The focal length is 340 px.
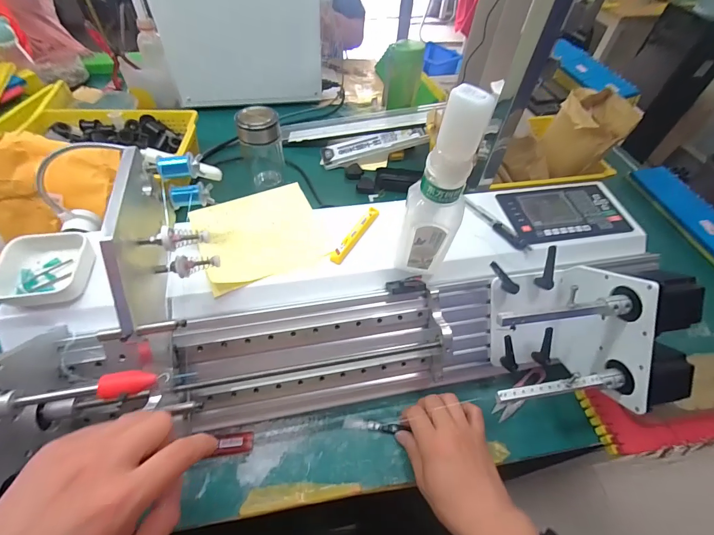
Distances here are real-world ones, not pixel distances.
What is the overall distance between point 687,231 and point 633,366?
50.9cm

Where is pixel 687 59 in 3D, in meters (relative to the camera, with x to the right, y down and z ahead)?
(1.412, -0.889, 1.459)

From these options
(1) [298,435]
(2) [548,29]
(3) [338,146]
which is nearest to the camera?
(2) [548,29]

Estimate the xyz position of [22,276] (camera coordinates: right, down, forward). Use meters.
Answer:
(-0.364, 0.010, 0.370)

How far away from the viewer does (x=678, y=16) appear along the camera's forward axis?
4.810ft

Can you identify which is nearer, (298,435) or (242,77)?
(298,435)

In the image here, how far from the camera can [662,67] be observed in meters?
1.548

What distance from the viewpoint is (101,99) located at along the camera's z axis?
2.833 feet

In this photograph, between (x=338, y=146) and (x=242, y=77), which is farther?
(x=242, y=77)

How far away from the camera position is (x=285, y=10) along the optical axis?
2.536 ft

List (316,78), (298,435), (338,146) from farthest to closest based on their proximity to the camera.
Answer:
(316,78) → (338,146) → (298,435)

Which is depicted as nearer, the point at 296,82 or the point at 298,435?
the point at 298,435

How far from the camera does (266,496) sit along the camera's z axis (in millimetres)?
384

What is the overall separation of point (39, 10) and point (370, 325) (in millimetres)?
1638

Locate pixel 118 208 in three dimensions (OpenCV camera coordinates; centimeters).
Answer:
(-20.0, -5.0, 28.6)

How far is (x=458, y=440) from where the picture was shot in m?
0.368

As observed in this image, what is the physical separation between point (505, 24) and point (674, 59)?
143.0 cm

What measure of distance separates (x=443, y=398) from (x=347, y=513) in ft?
1.123

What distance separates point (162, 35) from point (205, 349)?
0.734 meters

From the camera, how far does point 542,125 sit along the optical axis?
2.371 feet

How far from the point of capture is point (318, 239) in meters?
0.462

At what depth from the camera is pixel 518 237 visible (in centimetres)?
44.8

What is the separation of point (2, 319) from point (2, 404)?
147 mm
